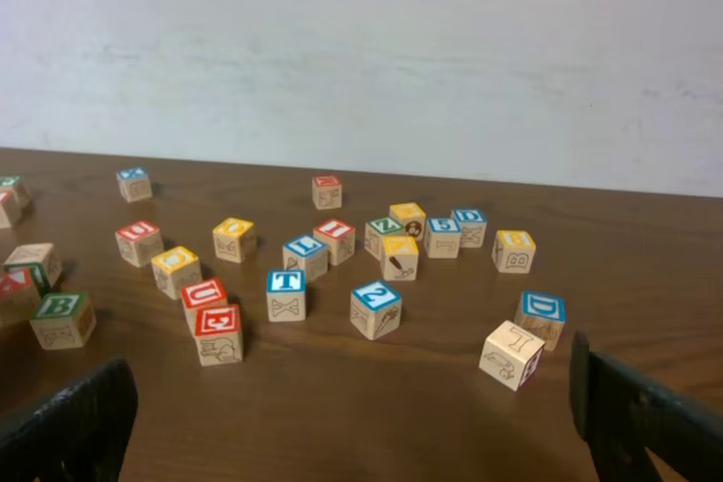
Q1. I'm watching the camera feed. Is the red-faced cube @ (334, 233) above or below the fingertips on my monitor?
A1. Above

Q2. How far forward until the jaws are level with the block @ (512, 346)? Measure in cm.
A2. ~17.0 centimeters

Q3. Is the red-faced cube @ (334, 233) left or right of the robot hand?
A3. Left

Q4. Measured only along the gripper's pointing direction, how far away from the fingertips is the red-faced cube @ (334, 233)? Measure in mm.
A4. ~308 millimeters

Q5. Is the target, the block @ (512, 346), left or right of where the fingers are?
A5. Right

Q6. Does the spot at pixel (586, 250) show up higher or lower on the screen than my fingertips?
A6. Higher

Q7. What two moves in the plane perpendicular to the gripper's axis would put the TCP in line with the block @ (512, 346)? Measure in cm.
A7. Right by 11.1 centimeters, down by 12.0 centimeters

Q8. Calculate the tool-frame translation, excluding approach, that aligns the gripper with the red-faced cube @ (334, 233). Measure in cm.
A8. Left by 1.7 centimeters, down by 9.6 centimeters

